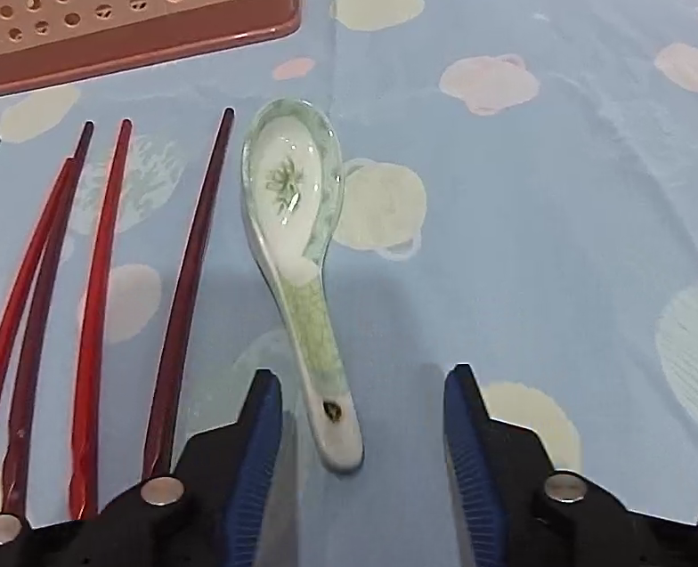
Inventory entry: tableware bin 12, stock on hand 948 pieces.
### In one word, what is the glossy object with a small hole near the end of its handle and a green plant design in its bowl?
Spoon

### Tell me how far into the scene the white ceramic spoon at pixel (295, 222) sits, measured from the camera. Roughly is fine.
approx. 17 cm

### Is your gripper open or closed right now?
My gripper is open.

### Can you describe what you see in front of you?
A white and green ceramic spoon lies on a light blue patterned cloth beside some red and dark red chopsticks, with part of a brownish-pink perforated object at the top left and black and blue gripper fingers at the bottom.

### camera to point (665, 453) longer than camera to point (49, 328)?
no

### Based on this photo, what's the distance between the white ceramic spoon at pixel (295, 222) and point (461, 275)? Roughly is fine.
approx. 5 cm

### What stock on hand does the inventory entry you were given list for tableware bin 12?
The entry lists 948 pieces on hand.

